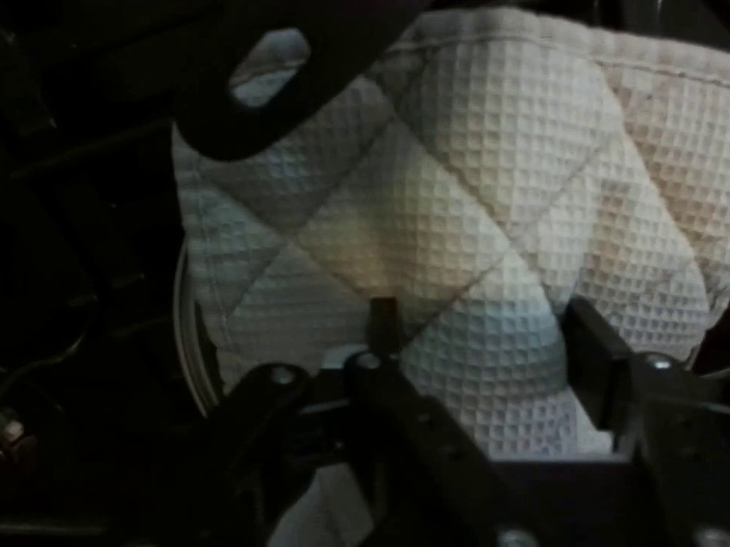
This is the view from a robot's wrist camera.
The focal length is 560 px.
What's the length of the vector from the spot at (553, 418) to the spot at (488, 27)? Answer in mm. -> 104 millimeters.
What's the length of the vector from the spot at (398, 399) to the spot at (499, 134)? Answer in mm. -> 69 millimeters.
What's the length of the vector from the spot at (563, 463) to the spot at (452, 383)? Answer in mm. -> 57 millimeters.
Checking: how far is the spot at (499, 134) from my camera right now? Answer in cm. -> 13.3 centimeters.
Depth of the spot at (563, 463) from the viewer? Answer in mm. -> 95 millimeters.
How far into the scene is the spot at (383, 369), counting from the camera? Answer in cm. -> 12.1 centimeters.
